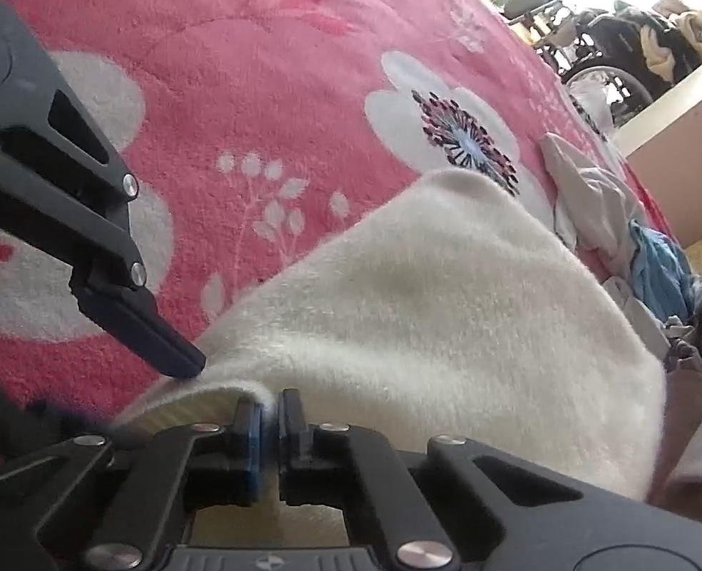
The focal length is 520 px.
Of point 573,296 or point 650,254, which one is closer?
point 573,296

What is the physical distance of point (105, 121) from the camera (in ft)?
0.82

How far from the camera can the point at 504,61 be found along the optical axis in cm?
67.5

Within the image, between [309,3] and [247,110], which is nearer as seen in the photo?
[247,110]

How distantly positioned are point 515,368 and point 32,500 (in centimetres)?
21.8

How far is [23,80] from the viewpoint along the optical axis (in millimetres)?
110

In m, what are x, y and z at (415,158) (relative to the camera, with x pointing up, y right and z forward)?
(0.097, 0.052, 0.405)

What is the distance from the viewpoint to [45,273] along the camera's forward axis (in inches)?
7.82

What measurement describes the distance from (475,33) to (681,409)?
1.757 feet

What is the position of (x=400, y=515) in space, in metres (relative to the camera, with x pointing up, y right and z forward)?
(-0.032, 0.008, 0.070)

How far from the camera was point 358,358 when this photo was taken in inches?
8.04

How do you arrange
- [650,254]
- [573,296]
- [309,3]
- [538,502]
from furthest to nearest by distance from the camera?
[650,254]
[309,3]
[573,296]
[538,502]

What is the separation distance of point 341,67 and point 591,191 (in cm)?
33.7

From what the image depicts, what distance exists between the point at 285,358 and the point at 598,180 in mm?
557

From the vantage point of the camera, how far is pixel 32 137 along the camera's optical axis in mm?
114

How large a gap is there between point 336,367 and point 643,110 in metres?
2.06

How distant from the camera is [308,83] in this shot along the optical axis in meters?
0.37

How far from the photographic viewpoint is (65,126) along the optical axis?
0.422ft

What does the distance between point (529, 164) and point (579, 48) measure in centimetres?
185.2

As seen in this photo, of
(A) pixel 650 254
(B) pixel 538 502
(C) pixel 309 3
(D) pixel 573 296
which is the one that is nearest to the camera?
(B) pixel 538 502

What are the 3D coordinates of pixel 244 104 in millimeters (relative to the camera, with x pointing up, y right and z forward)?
(114, -64, 317)

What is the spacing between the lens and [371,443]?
0.10m

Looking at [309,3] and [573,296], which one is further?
[309,3]
